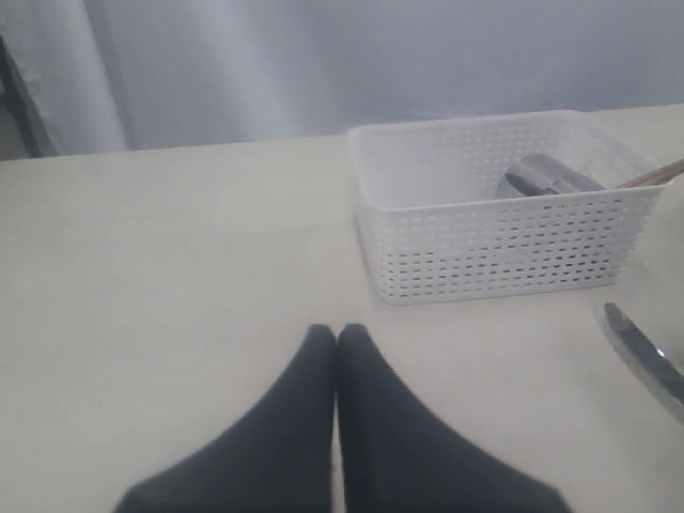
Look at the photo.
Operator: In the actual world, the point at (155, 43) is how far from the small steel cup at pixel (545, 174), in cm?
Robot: 53.6 centimetres.
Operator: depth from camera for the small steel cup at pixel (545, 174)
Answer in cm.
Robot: 43.5 centimetres.
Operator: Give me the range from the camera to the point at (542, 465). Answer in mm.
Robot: 294 millimetres.
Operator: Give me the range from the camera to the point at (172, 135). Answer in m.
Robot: 0.788 metres.
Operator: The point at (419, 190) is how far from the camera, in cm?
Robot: 50.4 centimetres.
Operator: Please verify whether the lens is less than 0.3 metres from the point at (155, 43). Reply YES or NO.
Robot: NO.
